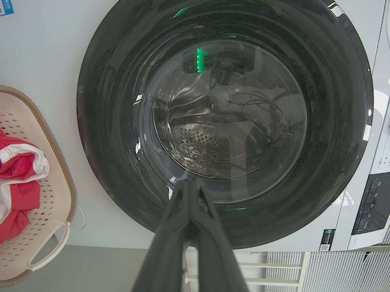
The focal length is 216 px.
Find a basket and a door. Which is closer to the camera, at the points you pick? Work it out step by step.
Basket: pixel (59, 200), depth: about 43.7 cm
Door: pixel (329, 169), depth: about 33.0 cm
Depths: 33.0 < 43.7
Closer: door
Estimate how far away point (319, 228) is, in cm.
42.6
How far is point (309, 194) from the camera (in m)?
0.357
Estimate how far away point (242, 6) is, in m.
0.265
